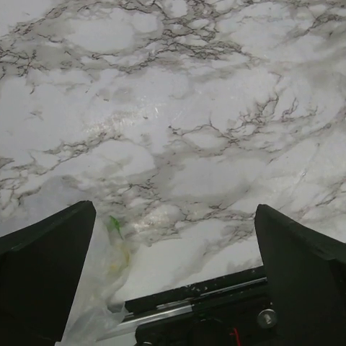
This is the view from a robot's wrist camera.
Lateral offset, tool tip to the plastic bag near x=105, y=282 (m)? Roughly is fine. 0.10m left
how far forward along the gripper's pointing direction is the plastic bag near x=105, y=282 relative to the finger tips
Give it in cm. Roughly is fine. 6cm
